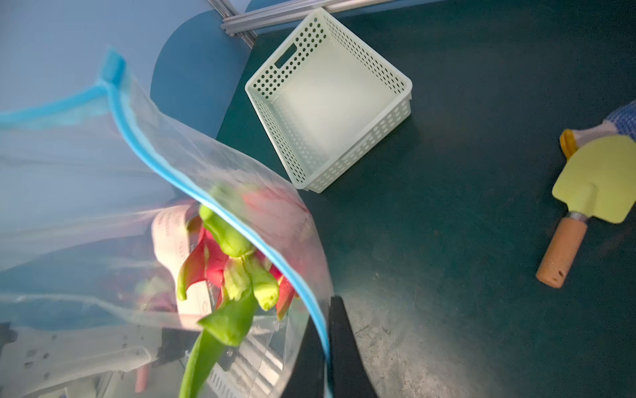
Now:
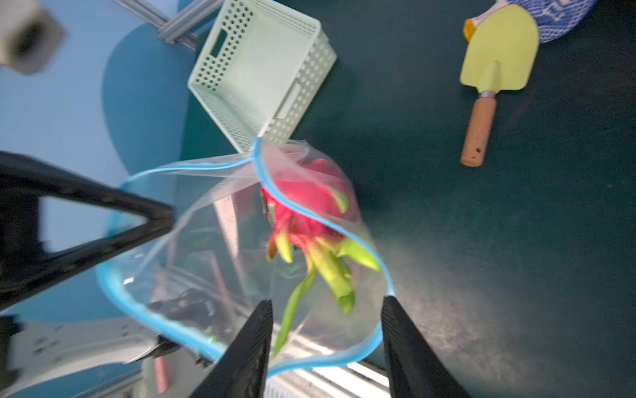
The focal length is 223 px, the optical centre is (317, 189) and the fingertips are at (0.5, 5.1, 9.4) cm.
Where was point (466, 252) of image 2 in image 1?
[521, 371]
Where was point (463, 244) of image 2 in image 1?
[519, 361]
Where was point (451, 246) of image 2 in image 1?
[505, 358]
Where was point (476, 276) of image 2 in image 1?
out of view
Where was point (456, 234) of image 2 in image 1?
[513, 347]
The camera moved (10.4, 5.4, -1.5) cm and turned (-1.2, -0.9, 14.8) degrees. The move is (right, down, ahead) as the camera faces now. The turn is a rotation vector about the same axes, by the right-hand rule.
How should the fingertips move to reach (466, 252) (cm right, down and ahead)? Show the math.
In image 1: (521, 371)
Lens distortion: small
Without the rotation = (521, 371) rotated by (1.2, 0.9, -14.8) degrees = (564, 308)
Parallax in x = 564 - 466 = 98 px
Pixels from centre = 564 - 317 = 247 px
Depth = (focal length × move right - pixels from centre × move ahead) / parallax = (223 × 10.4 - 247 × (-1.5)) / 98 = (2319.2 - (-370.5)) / 98 = 2689.7 / 98 = 27.4 cm
Right of the camera ≈ 18.3 cm
Down from the camera ≈ 7.3 cm
From the fingertips = (right, down, depth) - fingertips = (18.3, 7.3, 27.4) - (0.5, 5.1, 9.4) = (17.8, 2.2, 18.0) cm
Is that point where the fingertips would close? no
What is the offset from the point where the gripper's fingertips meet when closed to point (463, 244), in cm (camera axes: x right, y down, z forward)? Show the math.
In image 1: (519, 361)
Lens distortion: small
Without the rotation = (519, 361) rotated by (1.2, 0.9, -14.8) degrees = (560, 299)
Parallax in x = 560 - 463 = 97 px
Pixels from centre = 560 - 317 = 243 px
Depth = (focal length × move right - pixels from centre × move ahead) / parallax = (223 × 10.4 - 243 × (-1.5)) / 97 = (2319.2 - (-364.5)) / 97 = 2683.7 / 97 = 27.7 cm
Right of the camera ≈ 18.1 cm
Down from the camera ≈ 6.5 cm
From the fingertips = (right, down, depth) - fingertips = (18.1, 6.5, 27.7) - (0.5, 5.1, 9.4) = (17.6, 1.4, 18.3) cm
Is that point where the fingertips would close? no
